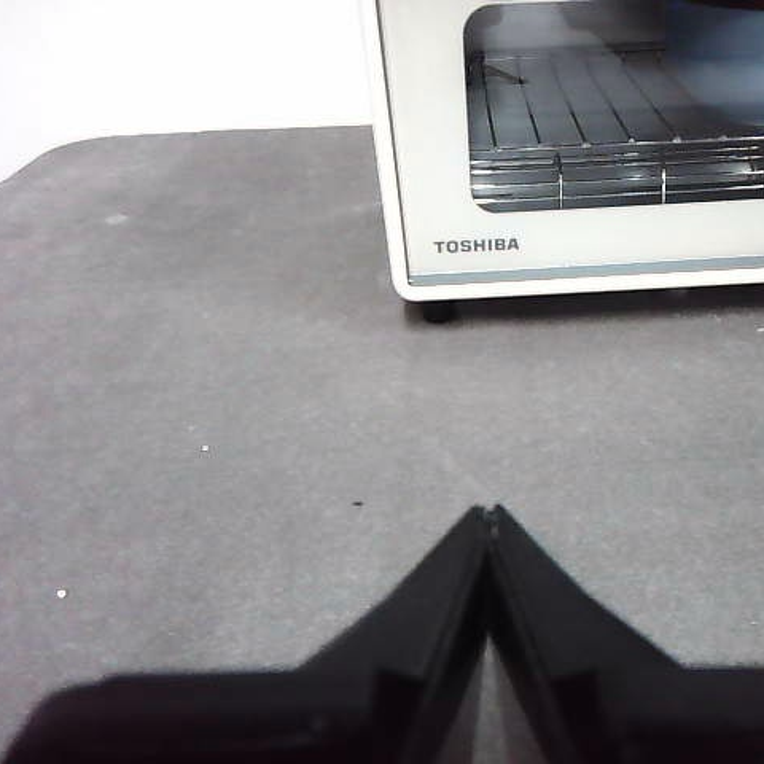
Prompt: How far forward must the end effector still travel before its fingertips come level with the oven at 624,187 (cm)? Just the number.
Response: 24.5

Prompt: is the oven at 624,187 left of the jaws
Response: Nope.

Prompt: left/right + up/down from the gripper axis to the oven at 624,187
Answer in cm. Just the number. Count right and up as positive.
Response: (6.4, 3.8)

